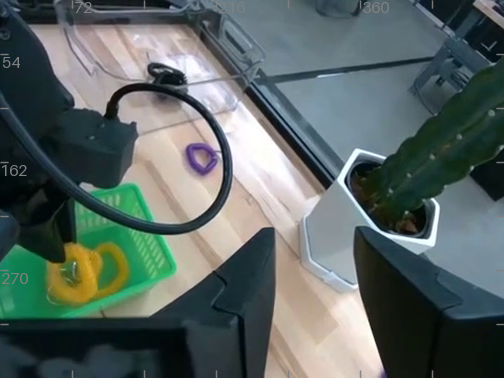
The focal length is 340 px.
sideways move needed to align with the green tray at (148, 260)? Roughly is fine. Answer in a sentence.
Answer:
Relative to the jaws, the side-to-side position of the green tray at (148, 260) is 161mm to the left.
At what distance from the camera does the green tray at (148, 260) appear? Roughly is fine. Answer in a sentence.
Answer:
The camera is separated from the green tray at (148, 260) by 362mm.
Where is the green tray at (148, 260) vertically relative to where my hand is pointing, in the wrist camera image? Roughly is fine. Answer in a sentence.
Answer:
Measured in the wrist cam image, the green tray at (148, 260)'s vertical distance from the end effector's aim line is 146mm down.
